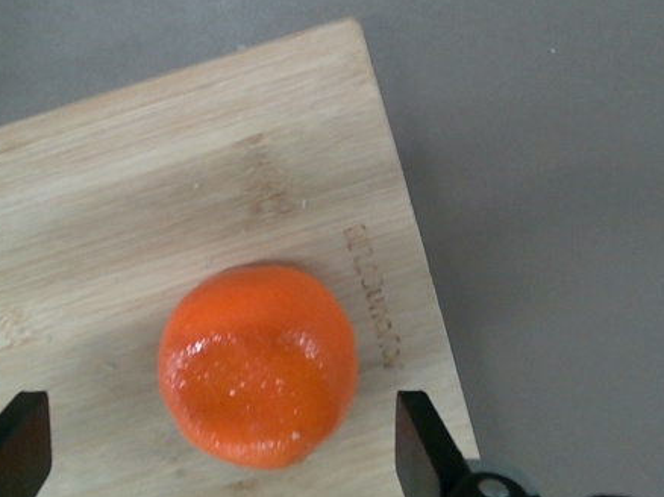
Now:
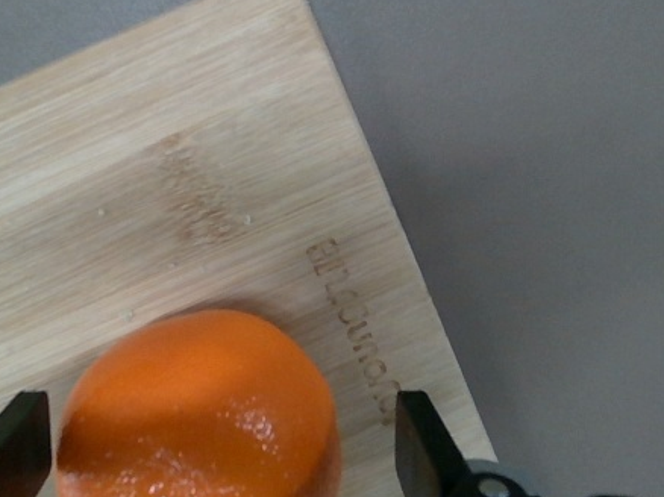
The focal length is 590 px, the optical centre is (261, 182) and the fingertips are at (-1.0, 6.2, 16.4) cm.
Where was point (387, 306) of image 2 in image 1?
[398, 279]
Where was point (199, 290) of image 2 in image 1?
[261, 251]
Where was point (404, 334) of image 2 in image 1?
[407, 301]
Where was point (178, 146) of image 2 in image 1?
[259, 143]
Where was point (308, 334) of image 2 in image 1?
[338, 292]
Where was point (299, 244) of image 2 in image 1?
[339, 226]
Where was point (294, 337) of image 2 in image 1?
[329, 292]
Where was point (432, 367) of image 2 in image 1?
[426, 329]
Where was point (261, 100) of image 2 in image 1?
[324, 117]
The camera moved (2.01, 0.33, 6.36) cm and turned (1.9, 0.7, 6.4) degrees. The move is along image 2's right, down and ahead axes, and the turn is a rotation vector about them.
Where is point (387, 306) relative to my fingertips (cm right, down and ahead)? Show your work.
In image 1: (398, 279)
Lens distortion: small
With the camera's turn undone = (398, 279) rotated by (-1.9, -0.7, -6.4) degrees = (402, 283)
Disparity in y = 283 - 306 = -23 px
Pixels from centre = 283 - 182 = 101 px
Depth = (focal length * move down - pixels from centre * move ahead) / disparity = (590 * 0.33 - 101 * 6.36) / (-23) = (194.7 - 642.36) / (-23) = -447.66 / (-23) = 19.5 cm
Right of the camera = (x - centre x) * depth / focal length = (387 - 261) * 19.5 / 590 = 4.2 cm
Down from the camera = (y - centre y) * depth / focal length = (306 - 182) * 19.5 / 590 = 4.1 cm
Offset = (right, down, depth) - fingertips = (4.2, 4.1, 19.5) - (-1.0, 6.2, 16.4) = (5.2, -2.1, 3.1) cm
Between the fingers? no
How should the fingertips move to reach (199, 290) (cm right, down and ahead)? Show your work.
In image 1: (261, 251)
Lens distortion: small
With the camera's turn undone = (261, 251) rotated by (-1.9, -0.7, -6.4) degrees = (263, 271)
Disparity in x = 263 - 199 = 64 px
Pixels from centre = 263 - 261 = 2 px
Depth = (focal length * move right - pixels from centre * move ahead) / disparity = (590 * 2.01 - 2 * 6.36) / 64 = (1185.9 - 12.72) / 64 = 1173.18 / 64 = 18.3 cm
Right of the camera = (x - centre x) * depth / focal length = (199 - 261) * 18.3 / 590 = -1.9 cm
Down from the camera = (y - centre y) * depth / focal length = (290 - 182) * 18.3 / 590 = 3.3 cm
Offset = (right, down, depth) - fingertips = (-1.9, 3.3, 18.3) - (-1.0, 6.2, 16.4) = (-0.9, -2.9, 1.9) cm
Between the fingers? no
